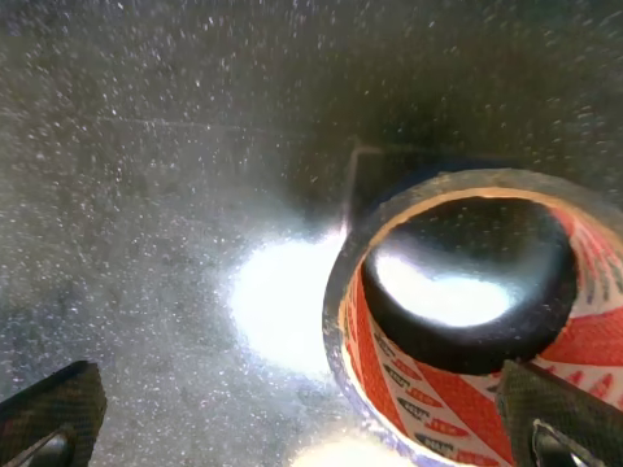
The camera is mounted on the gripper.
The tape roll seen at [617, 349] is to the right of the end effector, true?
yes

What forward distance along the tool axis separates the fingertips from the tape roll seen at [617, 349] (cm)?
approx. 1.8 cm

